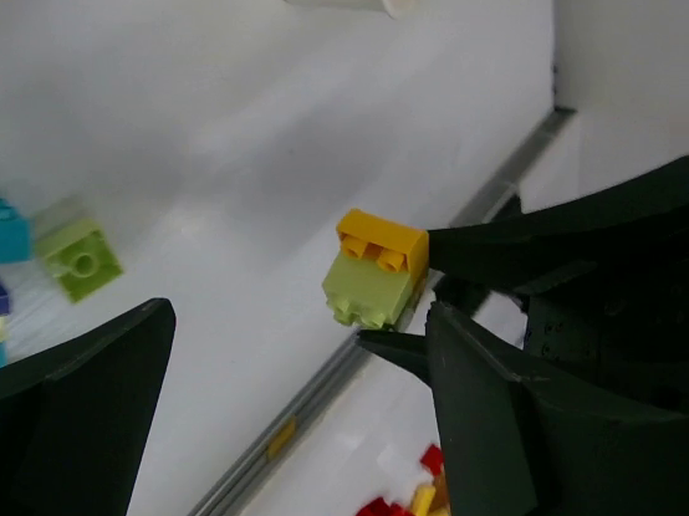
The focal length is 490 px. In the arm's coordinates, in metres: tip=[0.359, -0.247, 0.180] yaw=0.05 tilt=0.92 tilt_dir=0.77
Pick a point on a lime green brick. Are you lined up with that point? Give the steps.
Lime green brick: at (77, 256)
Spot straight below the gripper: (94, 219)
Gap right in the picture ≈ -0.014 m
Gap up in the picture ≈ -0.015 m
Picture right, in the arm's axes = (cos(yaw), sin(yaw)) = (cos(0.05), sin(0.05)) = (0.999, 0.050)
Picture up, in the arm's axes = (-sin(yaw), cos(yaw)) = (-0.050, 0.999)
Move = gap right × picture right + gap up × picture up = -0.014 × (0.999, 0.050) + (-0.015) × (-0.050, 0.999) = (-0.013, -0.016) m
Target = tip + move = (0.359, -0.247) + (-0.013, -0.016) = (0.346, -0.263) m
Length of the move = √((-0.013)² + (-0.016)²) = 0.021 m
Lined up (within 0.02 m)? 0.021 ≥ 0.02, so no
